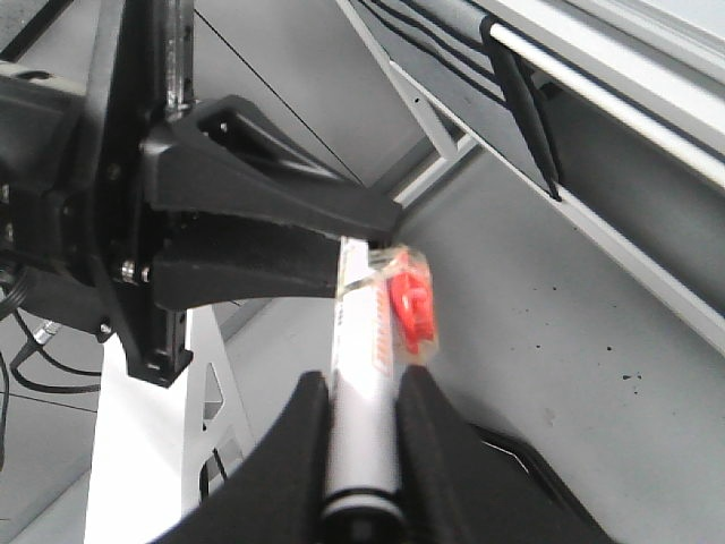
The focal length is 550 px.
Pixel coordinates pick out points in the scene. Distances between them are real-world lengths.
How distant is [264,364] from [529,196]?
2.484 feet

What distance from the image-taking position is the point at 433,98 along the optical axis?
854 millimetres

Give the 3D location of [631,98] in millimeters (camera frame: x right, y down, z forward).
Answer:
(165, -101, 348)

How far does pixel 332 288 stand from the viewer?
183 mm

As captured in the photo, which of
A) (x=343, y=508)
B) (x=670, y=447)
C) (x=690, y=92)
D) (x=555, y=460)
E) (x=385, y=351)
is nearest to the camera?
(x=343, y=508)

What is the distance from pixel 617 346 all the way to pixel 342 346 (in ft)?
3.335

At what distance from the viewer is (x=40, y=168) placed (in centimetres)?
16.2

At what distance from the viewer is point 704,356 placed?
94.4 centimetres

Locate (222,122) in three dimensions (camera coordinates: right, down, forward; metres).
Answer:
(-0.048, -0.046, 0.187)

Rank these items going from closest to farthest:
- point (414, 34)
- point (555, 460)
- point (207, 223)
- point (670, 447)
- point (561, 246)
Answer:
point (207, 223) < point (414, 34) < point (670, 447) < point (555, 460) < point (561, 246)

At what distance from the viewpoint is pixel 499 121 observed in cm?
61.7

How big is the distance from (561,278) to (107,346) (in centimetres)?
88.6

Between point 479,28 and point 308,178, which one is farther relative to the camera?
point 479,28

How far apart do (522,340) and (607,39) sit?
0.859 metres

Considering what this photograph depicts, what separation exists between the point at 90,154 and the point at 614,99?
12.63 inches

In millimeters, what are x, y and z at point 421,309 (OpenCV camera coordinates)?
(15, 14, 152)

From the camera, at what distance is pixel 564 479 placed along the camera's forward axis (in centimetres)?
97.5

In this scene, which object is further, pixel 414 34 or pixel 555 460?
pixel 555 460

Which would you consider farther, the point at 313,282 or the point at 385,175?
the point at 385,175

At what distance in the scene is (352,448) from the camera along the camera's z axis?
9.0cm

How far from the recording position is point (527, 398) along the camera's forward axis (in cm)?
105.9

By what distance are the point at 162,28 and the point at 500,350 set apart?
1.044 metres

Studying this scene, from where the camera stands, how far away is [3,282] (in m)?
0.207
